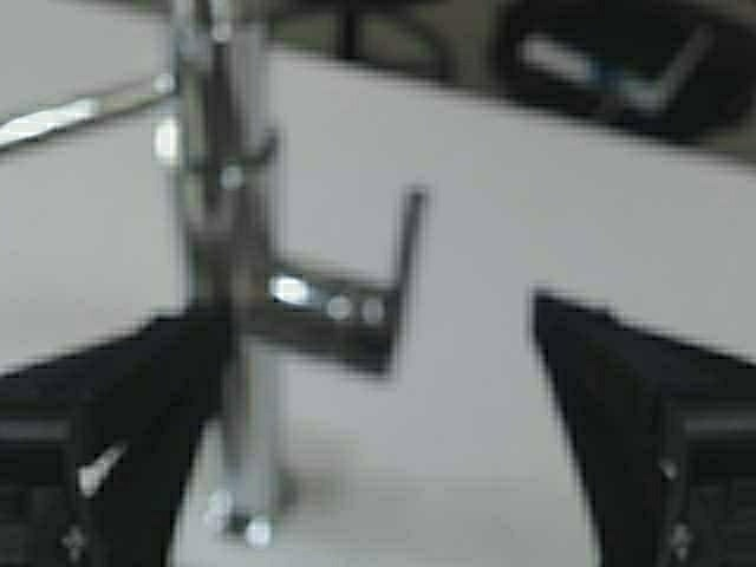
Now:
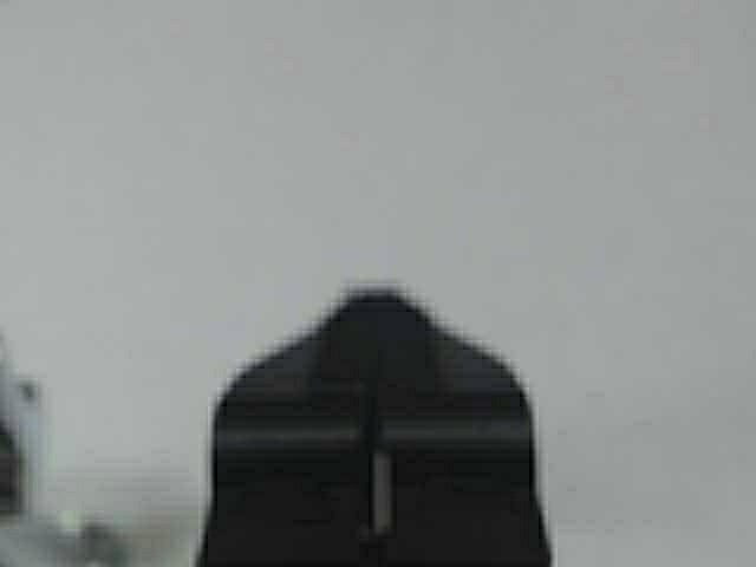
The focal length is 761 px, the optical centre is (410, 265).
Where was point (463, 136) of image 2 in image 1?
[607, 257]
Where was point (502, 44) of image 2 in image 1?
[649, 200]
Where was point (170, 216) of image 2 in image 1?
[371, 244]
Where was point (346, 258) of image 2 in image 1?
[502, 316]
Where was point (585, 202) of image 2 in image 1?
[692, 334]
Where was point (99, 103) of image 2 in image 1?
[329, 146]
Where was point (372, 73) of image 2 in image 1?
[545, 190]
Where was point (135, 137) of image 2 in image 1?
[353, 179]
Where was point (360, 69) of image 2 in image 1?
[536, 184]
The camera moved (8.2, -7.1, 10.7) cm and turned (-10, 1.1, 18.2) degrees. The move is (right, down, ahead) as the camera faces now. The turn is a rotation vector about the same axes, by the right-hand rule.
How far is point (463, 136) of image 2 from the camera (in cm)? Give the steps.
In image 1: (607, 257)
Lens distortion: small
With the camera's turn undone = (607, 257) rotated by (10, -1.1, -18.2) degrees = (562, 64)
Parallax in x = 562 - 463 = 99 px
Pixels from centre = 562 - 410 = 152 px
Depth = (focal length * move right - pixels from centre * move ahead) / parallax = (761 * 8.2 - 152 * 10.7) / 99 = (6240.2 - 1626.4) / 99 = 4613.8 / 99 = 46.6 cm
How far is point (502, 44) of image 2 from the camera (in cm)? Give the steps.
In image 1: (649, 200)
Lens distortion: small
With the camera's turn undone = (649, 200) rotated by (10, -1.1, -18.2) degrees = (588, -7)
Parallax in x = 588 - 502 = 86 px
Pixels from centre = 588 - 410 = 178 px
Depth = (focal length * move right - pixels from centre * move ahead) / parallax = (761 * 8.2 - 178 * 10.7) / 86 = (6240.2 - 1904.6) / 86 = 4335.6 / 86 = 50.4 cm
